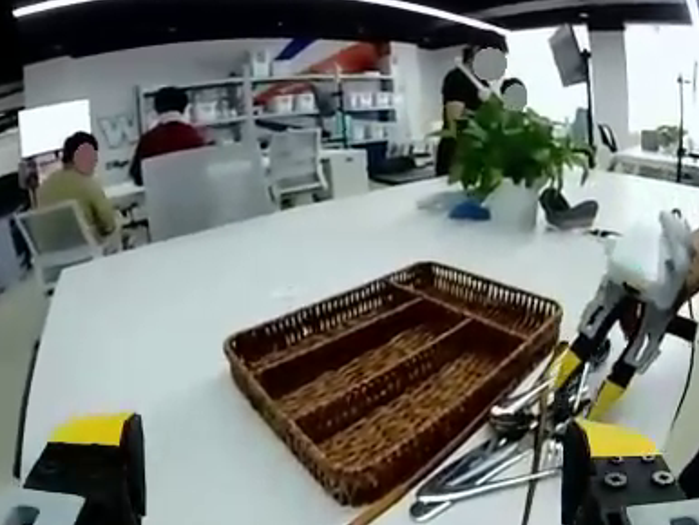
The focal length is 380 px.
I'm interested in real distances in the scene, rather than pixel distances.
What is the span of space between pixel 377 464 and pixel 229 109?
5.08 metres

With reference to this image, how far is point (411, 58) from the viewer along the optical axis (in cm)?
515.1

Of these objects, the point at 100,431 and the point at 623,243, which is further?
the point at 623,243

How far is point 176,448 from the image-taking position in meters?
0.33

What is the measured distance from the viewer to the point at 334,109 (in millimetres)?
3739

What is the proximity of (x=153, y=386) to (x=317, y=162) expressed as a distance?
277.8 cm

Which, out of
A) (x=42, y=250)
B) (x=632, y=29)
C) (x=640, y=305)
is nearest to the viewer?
(x=640, y=305)

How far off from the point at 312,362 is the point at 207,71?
16.708ft

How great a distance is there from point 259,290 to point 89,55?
201.05 inches

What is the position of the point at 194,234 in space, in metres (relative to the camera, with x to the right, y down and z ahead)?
(-0.483, -0.082, 1.124)

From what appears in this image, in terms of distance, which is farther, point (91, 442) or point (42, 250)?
point (42, 250)

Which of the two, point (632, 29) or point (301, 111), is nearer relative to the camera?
point (632, 29)

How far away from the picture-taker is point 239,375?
0.40 meters

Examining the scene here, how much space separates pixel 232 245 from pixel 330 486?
2.603 feet

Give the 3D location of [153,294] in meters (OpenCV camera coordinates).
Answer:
(-0.401, 0.070, 0.709)

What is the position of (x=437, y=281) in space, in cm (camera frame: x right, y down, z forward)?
(14.0, 3.1, 60.1)

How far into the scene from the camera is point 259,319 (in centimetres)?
58.6

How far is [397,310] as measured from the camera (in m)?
0.49

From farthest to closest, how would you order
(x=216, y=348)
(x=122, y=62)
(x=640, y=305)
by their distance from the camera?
(x=122, y=62), (x=216, y=348), (x=640, y=305)

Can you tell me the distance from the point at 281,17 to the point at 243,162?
4183mm

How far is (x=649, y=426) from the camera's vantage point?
27.2cm

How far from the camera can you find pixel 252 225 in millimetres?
1145

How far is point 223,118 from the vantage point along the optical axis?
14.901 ft
